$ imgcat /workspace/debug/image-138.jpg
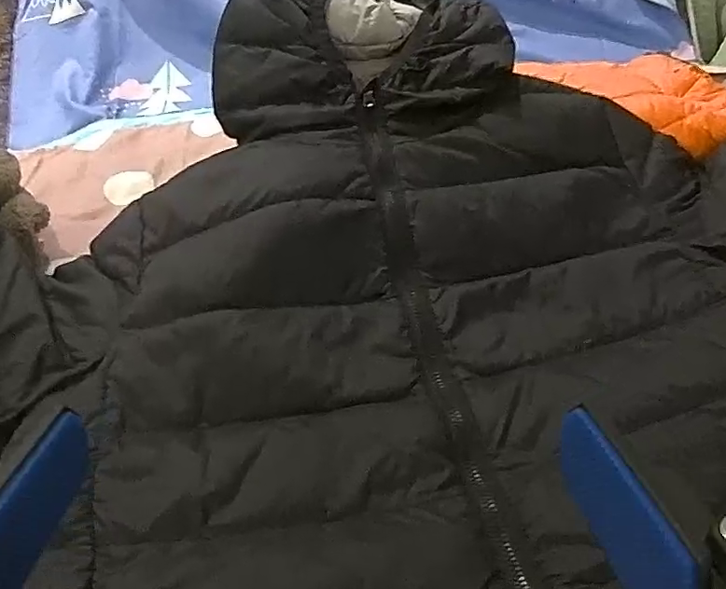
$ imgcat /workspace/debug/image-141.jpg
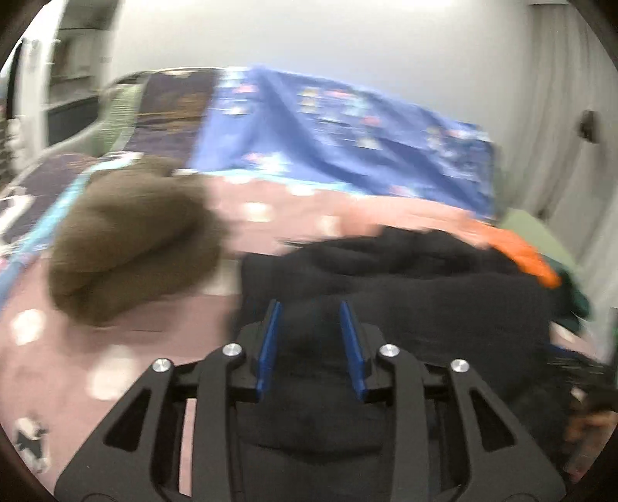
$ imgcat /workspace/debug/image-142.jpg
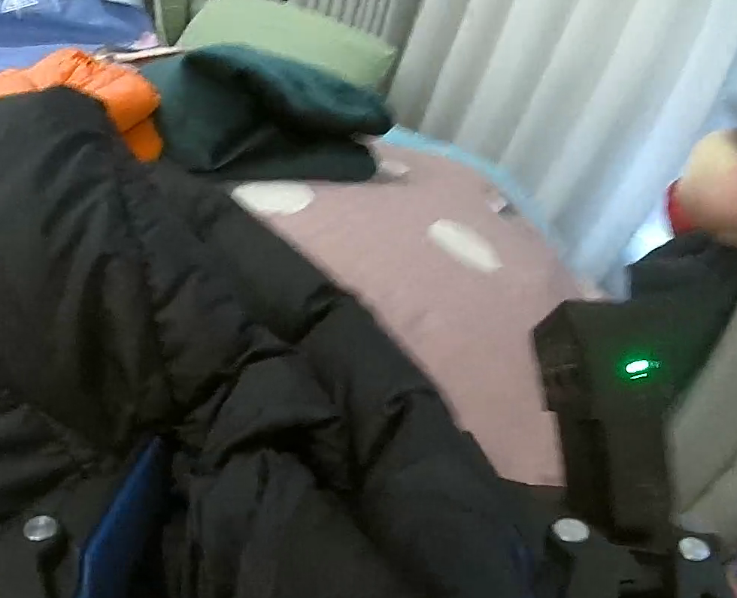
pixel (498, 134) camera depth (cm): 102.7
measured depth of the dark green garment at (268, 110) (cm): 40.1
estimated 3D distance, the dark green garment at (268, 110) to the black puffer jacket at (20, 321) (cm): 33.6
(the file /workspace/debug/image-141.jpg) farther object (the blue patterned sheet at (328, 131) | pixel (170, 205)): blue patterned sheet at (328, 131)
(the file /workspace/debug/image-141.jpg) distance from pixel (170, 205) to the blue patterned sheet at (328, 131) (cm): 84.3
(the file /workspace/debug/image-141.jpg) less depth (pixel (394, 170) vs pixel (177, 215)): pixel (177, 215)
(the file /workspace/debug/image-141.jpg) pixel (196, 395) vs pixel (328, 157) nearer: pixel (196, 395)
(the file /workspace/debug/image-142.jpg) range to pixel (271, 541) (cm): 9.6
